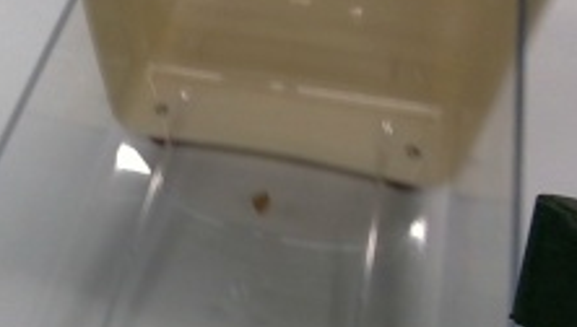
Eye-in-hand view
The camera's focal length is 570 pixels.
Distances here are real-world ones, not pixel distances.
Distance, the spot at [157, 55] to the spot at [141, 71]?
0.9 cm
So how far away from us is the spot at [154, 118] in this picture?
22.3 cm
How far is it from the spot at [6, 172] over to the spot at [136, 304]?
8.3 cm
